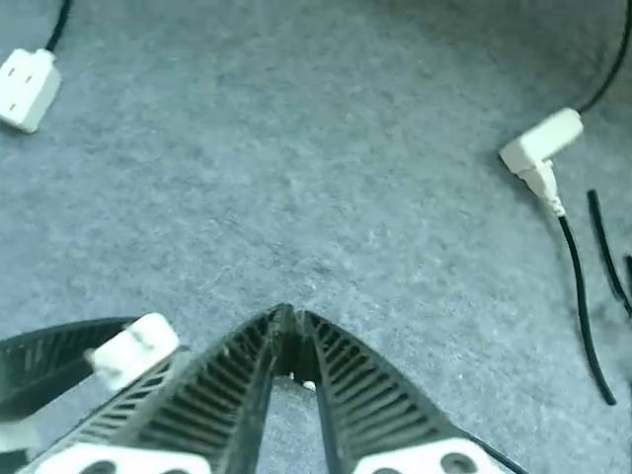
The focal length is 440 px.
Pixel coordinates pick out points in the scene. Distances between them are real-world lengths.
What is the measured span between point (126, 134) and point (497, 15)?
28.7 centimetres

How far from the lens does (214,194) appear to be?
0.312 meters

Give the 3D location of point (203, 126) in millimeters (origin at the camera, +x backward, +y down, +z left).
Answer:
(-318, -79, 88)

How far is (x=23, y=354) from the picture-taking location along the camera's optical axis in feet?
0.478

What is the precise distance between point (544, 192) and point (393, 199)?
106 millimetres

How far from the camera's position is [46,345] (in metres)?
0.150

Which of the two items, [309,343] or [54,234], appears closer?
[309,343]

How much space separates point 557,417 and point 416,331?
109 millimetres

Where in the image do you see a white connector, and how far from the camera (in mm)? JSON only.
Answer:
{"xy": [542, 143], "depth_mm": 299}

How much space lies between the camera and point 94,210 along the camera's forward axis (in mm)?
305

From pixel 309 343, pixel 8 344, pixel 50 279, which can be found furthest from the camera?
pixel 50 279

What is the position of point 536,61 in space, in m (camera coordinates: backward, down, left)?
(-0.336, -0.132, -0.157)

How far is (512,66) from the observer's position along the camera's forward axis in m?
0.335

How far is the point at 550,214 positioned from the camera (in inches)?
12.62

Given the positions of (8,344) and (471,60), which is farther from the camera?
(471,60)

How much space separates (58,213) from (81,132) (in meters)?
0.058

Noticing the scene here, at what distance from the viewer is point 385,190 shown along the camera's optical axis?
1.048ft

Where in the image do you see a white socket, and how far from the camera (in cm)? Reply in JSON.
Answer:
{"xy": [25, 89], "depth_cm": 29.7}

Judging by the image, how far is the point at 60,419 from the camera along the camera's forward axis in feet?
0.941
